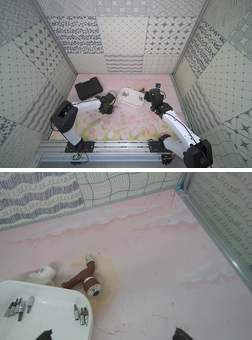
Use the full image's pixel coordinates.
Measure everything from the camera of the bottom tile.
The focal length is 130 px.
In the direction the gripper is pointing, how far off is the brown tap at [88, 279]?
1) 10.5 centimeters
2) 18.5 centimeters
2)

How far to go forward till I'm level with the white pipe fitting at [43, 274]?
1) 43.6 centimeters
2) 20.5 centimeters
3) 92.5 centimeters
2)

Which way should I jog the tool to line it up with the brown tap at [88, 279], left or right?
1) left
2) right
1)

